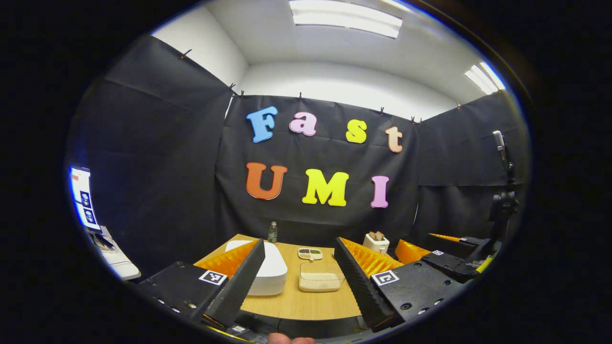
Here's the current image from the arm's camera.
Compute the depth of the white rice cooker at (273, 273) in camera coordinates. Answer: 404 mm
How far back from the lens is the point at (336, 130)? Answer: 1147 mm
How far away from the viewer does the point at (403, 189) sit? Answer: 1019 mm
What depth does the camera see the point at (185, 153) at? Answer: 748 mm
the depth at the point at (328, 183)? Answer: 1118 mm
